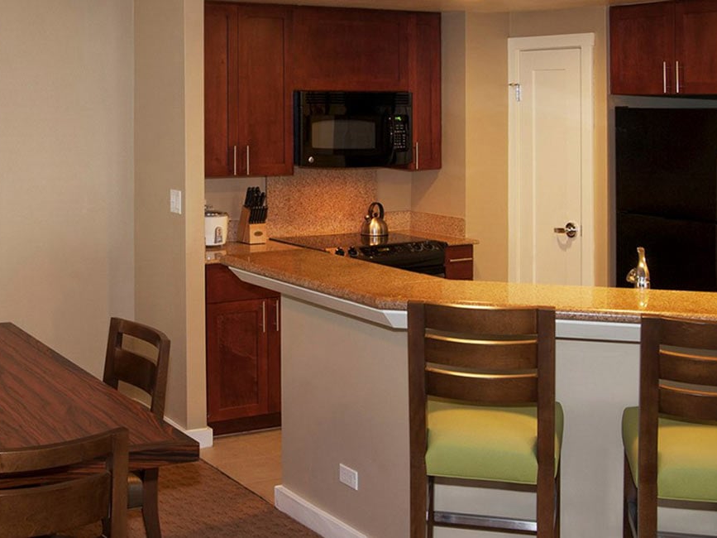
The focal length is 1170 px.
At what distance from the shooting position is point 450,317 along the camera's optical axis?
3.14 m

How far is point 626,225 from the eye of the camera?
6.28 m

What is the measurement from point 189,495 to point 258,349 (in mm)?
1103

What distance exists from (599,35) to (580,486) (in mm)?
3287

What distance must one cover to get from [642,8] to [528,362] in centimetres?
349

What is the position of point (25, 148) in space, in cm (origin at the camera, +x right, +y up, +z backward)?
(-163, 59, -563)

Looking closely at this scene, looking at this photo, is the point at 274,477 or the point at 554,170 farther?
the point at 554,170

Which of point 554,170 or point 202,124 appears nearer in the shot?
point 202,124

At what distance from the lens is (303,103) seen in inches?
238

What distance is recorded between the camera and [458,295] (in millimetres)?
3622

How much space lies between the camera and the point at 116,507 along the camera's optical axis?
8.56 feet

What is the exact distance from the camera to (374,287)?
146 inches

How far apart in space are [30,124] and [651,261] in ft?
10.5

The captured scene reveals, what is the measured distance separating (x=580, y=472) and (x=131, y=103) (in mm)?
3266

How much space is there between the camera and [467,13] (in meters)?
6.34

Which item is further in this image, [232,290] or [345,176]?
[345,176]

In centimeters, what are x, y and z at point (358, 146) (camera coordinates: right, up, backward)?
(0, 65, -626)

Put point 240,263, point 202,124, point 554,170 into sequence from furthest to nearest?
1. point 554,170
2. point 202,124
3. point 240,263

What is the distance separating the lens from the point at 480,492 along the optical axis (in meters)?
3.71

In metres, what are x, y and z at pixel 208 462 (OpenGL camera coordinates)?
(-0.68, -0.88, -5.31)

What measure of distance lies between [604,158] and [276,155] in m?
1.74

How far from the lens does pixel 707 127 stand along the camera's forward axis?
19.0 ft

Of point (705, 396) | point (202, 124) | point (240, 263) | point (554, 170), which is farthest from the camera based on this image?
point (554, 170)
